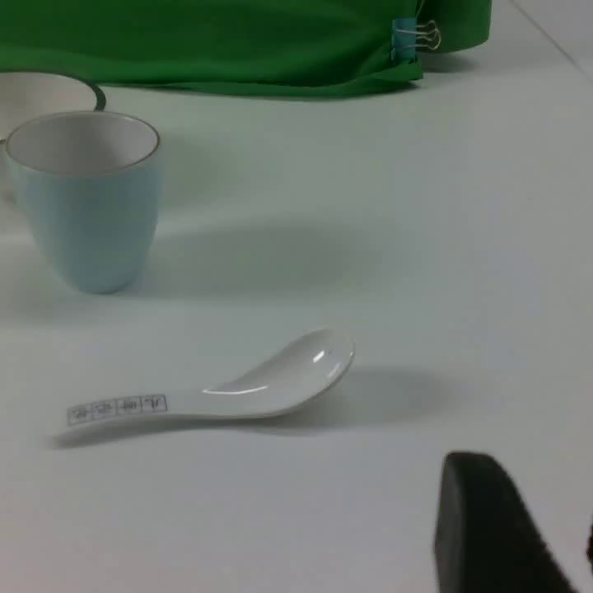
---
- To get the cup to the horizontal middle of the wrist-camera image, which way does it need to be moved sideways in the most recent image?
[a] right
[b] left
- [a]
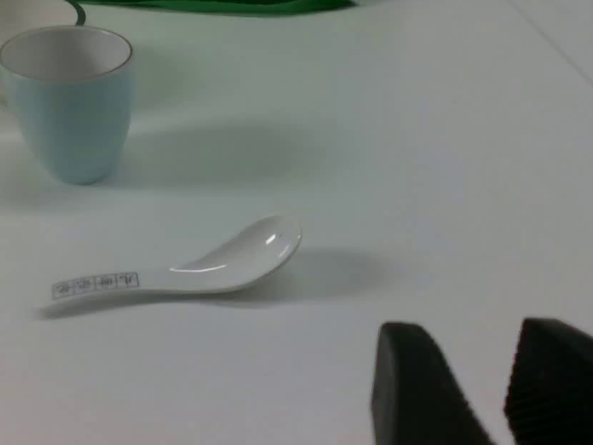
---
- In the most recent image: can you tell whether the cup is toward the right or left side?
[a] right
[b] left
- [b]
